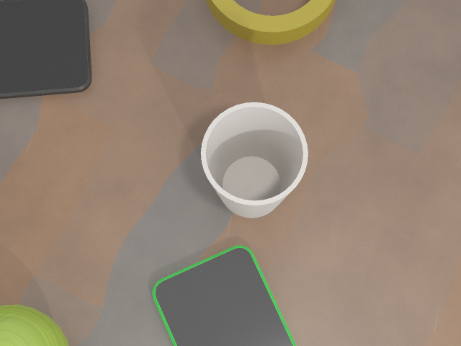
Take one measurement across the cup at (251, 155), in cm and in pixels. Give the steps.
Physical size ≈ 6.8 cm
Opposite edges: (216, 191), (291, 116)
Size in pixels = √((291 − 216)² + (191 − 116)²) = 106 px
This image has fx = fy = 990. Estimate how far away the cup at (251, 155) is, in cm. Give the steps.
Distance from the camera = focal length × physical size ÷ size in pixels = 990 × 6.8 ÷ 106 = 63.5 cm
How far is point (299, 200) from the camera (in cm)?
69.7
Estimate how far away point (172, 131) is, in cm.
71.0
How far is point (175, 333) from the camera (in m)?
0.666
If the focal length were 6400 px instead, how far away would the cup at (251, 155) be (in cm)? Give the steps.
Distance from the camera = focal length × physical size ÷ size in pixels = 6400 × 6.8 ÷ 106 = 410.6 cm
